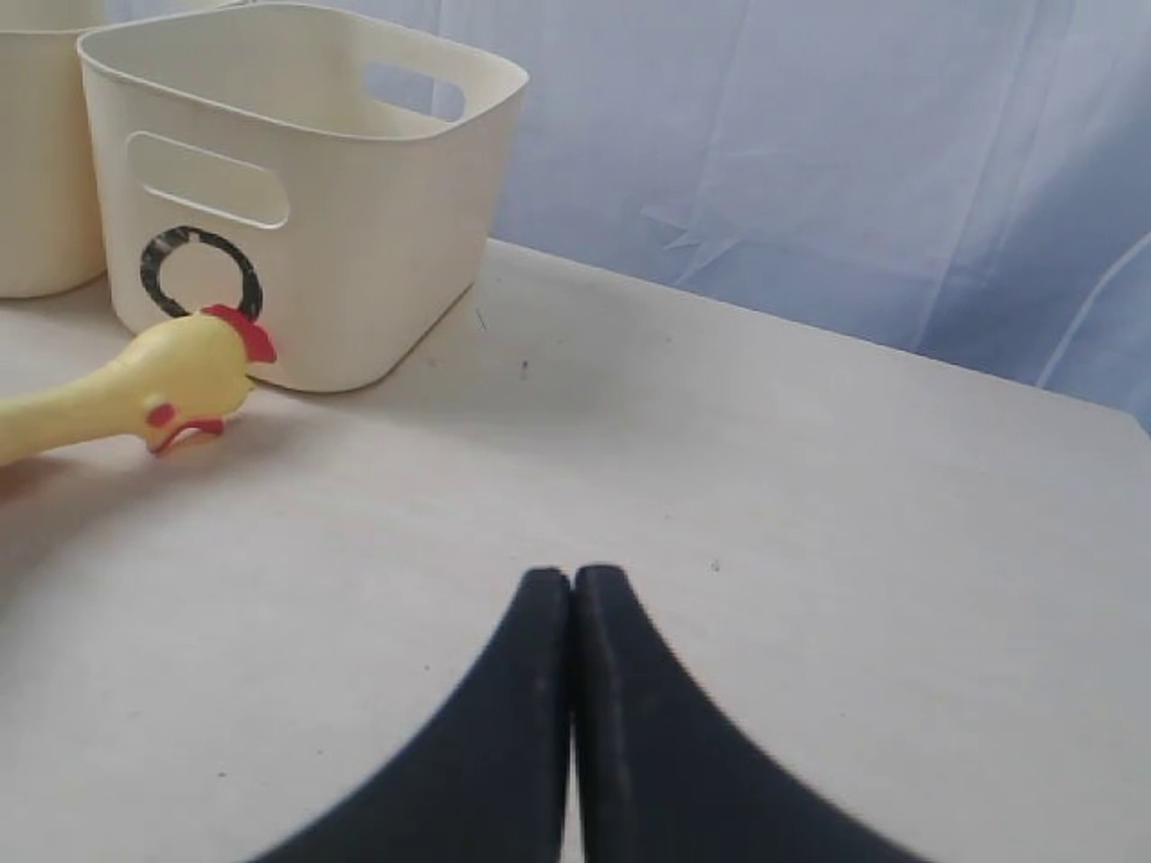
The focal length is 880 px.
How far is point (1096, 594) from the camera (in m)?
0.448
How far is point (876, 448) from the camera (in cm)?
52.9
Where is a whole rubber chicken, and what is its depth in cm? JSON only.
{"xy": [177, 378], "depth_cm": 37.8}
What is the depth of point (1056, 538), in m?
0.486
